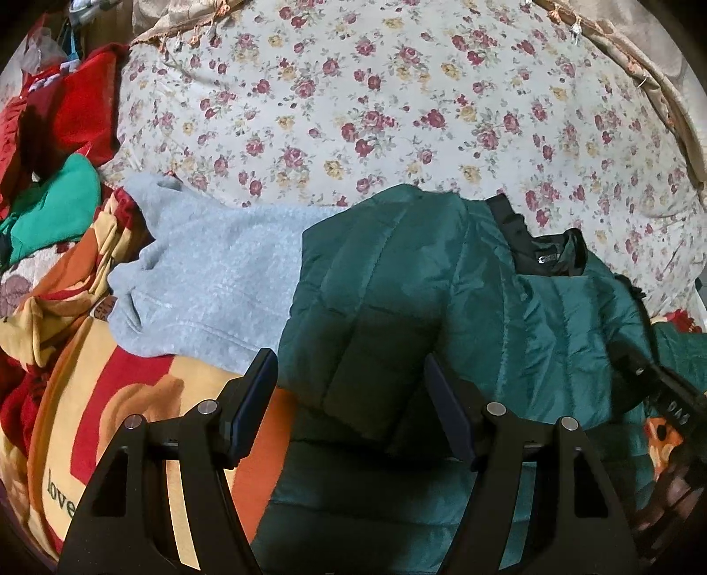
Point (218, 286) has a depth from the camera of 9 inches.
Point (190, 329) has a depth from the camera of 7 inches.
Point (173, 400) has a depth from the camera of 7 inches.
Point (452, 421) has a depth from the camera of 3 inches.
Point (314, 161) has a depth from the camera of 12 inches.
